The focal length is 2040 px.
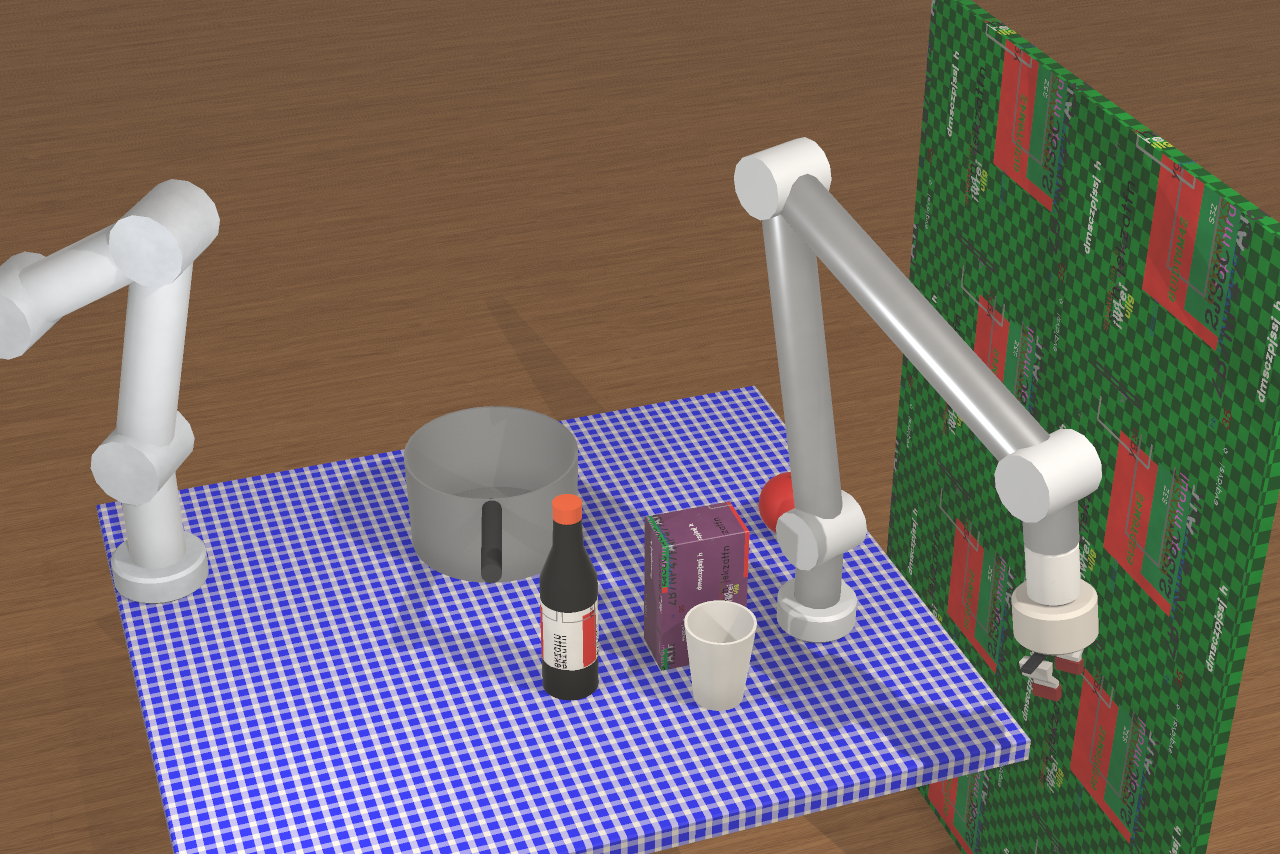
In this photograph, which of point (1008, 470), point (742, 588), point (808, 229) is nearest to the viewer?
point (1008, 470)

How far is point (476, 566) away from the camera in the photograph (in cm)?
230.9

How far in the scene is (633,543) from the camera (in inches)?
93.98

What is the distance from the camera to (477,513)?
7.440 feet

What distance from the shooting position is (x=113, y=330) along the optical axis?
413.7 centimetres

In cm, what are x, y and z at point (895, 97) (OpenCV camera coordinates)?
(64.6, -83.3, 516.6)

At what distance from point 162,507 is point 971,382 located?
91.3 cm

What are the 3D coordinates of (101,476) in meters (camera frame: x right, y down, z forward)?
(-0.583, 0.054, 2.212)

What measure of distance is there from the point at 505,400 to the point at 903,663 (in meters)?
1.820

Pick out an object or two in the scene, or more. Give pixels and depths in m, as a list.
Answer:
- box (690,572): 2.129 m
- cup (719,652): 2.078 m

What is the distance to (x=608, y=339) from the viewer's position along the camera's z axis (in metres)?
4.111

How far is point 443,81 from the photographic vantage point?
5.246 meters

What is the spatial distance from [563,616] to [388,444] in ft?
5.709

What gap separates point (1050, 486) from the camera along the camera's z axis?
1.831 metres

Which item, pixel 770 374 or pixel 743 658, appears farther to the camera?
pixel 770 374

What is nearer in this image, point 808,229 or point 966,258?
point 808,229

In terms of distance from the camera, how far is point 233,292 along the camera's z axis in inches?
168.33

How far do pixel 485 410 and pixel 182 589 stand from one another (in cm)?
41.0
